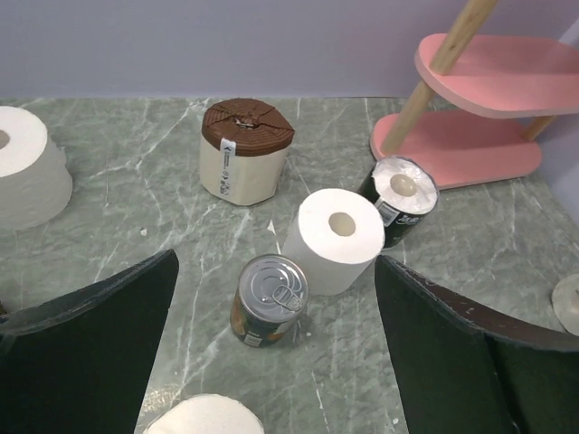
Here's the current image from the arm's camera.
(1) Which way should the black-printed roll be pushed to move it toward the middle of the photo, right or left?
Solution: left
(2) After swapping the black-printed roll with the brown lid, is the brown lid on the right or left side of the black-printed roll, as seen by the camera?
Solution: right
